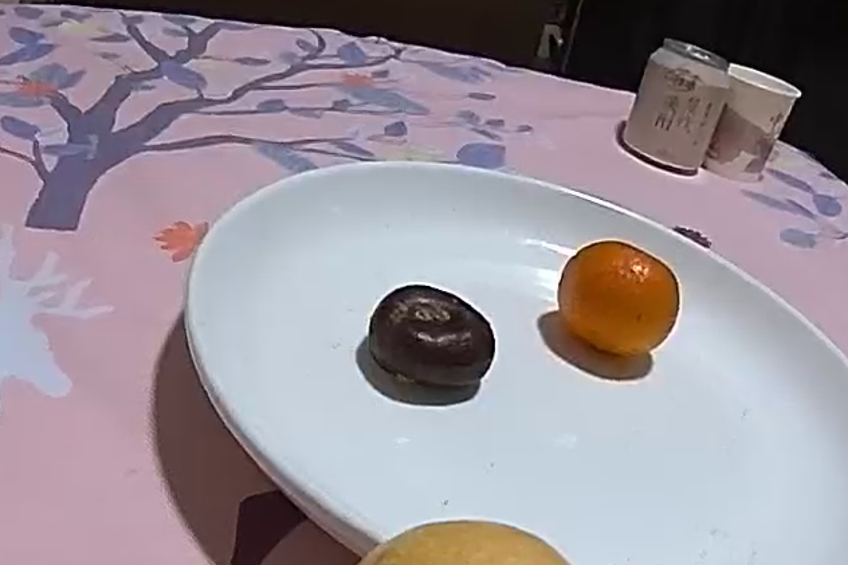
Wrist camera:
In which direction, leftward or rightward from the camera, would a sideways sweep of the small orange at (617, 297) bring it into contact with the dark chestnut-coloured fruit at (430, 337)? leftward
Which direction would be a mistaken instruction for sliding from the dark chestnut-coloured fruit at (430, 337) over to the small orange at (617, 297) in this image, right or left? left
